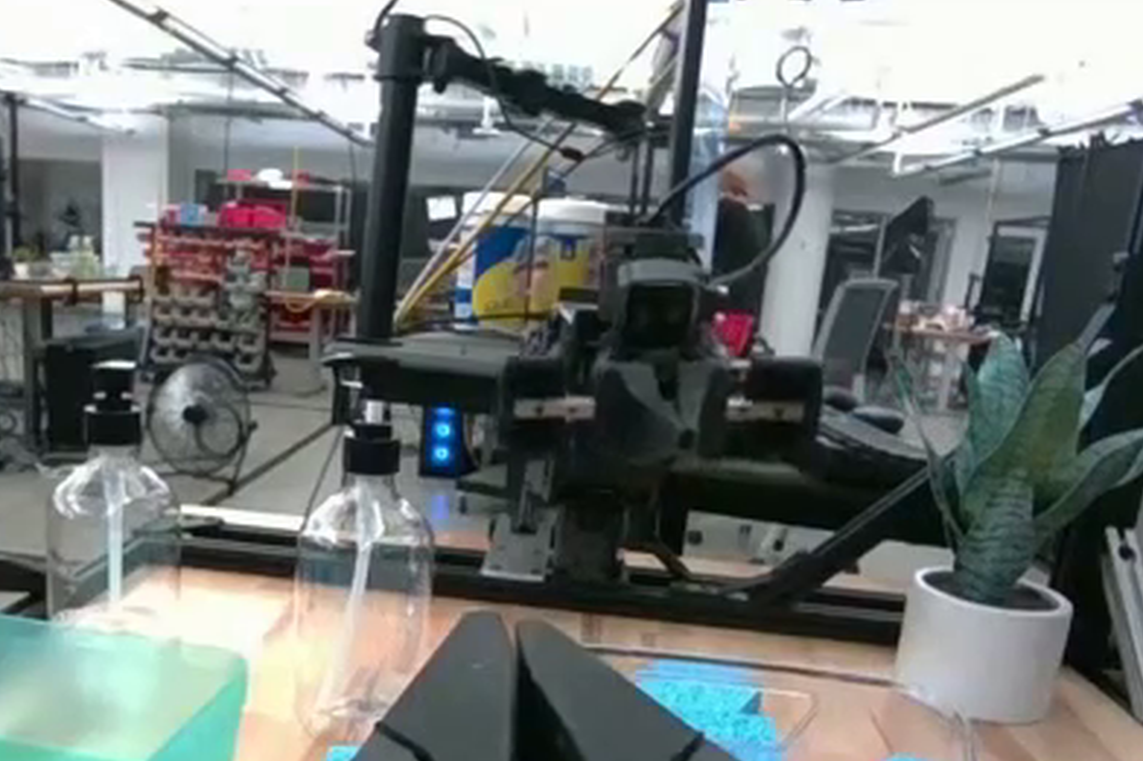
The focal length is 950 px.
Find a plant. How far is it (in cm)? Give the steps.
Pixel: (1013, 482)
Endpoints: (969, 388), (1086, 507)
Apparent size = √((1086 - 969)² + (507 - 388)²) = 167 px
True size ≈ 10.2 cm
Depth = focal length · true size / apparent size = 950 · 10.2 / 167 = 58.0 cm
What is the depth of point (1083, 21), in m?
3.67
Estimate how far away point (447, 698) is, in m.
0.08
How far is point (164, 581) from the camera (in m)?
0.53
